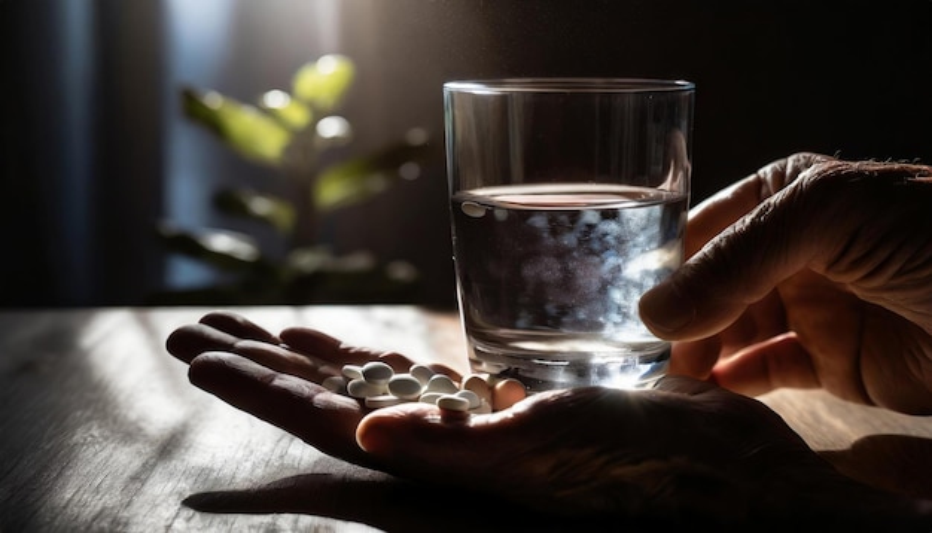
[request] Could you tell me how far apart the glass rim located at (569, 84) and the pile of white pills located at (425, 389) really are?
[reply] 11.3 centimeters.
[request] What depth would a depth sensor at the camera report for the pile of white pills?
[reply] 54.9 centimeters.
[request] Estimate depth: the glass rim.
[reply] 56.9 centimeters.
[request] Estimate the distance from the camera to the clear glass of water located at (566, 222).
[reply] 53.1 centimeters.
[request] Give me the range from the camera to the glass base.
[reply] 55.0 centimeters.
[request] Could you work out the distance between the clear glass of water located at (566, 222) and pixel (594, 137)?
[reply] 3.1 centimeters.
